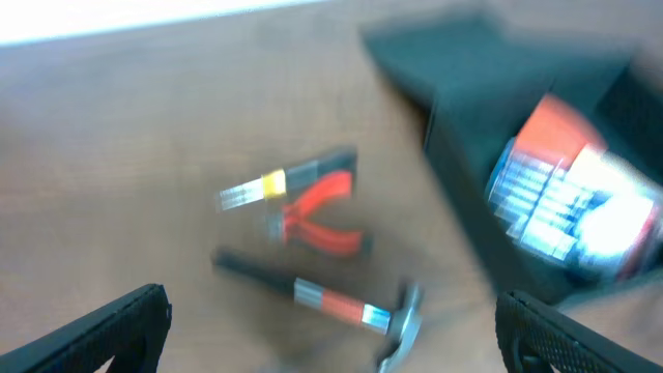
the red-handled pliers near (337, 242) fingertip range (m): 0.207
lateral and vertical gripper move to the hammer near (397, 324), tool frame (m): 0.047 to the right / 0.129 down
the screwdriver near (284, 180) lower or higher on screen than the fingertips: higher
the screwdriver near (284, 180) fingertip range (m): 0.253
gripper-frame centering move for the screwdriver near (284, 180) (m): 0.050 to the left / 0.072 down
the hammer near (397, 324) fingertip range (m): 0.174
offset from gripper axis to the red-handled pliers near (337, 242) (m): 0.003 to the right / 0.106 down
